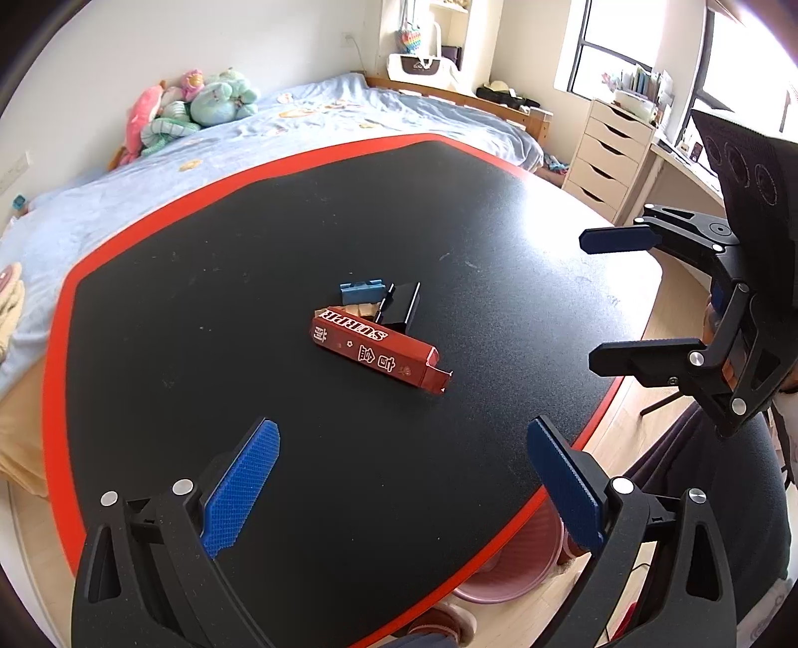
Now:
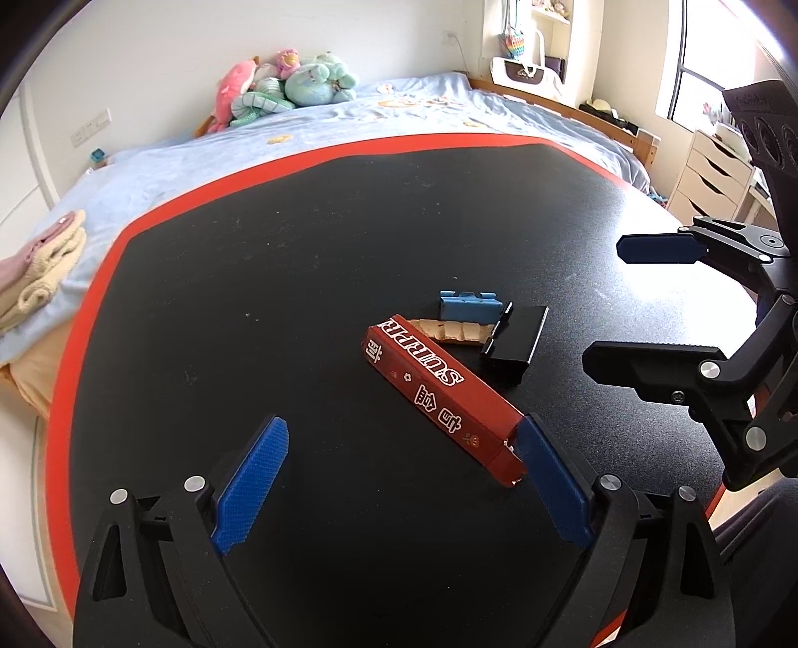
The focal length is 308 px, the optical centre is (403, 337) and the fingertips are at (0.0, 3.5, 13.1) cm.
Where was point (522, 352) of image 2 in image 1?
[401, 316]
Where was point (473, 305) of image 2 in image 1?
[364, 291]
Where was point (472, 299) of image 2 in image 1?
[363, 286]
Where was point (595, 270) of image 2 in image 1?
[469, 247]
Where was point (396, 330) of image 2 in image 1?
[332, 316]
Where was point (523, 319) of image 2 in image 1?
[402, 293]
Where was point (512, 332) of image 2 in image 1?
[395, 304]
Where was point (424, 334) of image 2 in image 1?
[350, 314]
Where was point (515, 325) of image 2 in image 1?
[396, 299]
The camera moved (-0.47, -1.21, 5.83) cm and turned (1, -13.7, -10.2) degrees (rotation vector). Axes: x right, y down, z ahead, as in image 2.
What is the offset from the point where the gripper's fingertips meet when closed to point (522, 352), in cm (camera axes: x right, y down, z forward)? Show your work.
Same point in image 1: (401, 316)
Lens distortion: too large to triangulate
Depth by eye: about 13.3 cm
Right of the camera: about 5.5 cm
Down from the camera: about 0.7 cm
Offset = (right, down, depth) - fingertips = (5.5, 0.7, 13.3) - (0.0, 3.5, 13.1) = (5.5, -2.8, 0.2) cm
Between the fingers? no
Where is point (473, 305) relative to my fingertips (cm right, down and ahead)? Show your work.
Same point in image 1: (364, 291)
Lens distortion: small
Without the rotation = (364, 291) rotated by (-1, 13.7, 10.2) degrees = (446, 297)
Shift in x = 446 - 473 = -27 px
Pixels from centre = 446 - 403 = 43 px
Depth = (focal length * move right - pixels from centre * move ahead) / shift = (308 * (-0.47) - 43 * 5.83) / (-27) = (-144.76 - 250.69) / (-27) = -395.45 / (-27) = 14.6 cm
Right of the camera = (x - centre x) * depth / focal length = (473 - 403) * 14.6 / 308 = 3.3 cm
Down from the camera = (y - centre y) * depth / focal length = (305 - 337) * 14.6 / 308 = -1.5 cm
Offset = (right, down, depth) - fingertips = (3.3, -1.5, 14.6) - (0.0, 3.5, 13.1) = (3.3, -5.0, 1.5) cm
Between the fingers? no
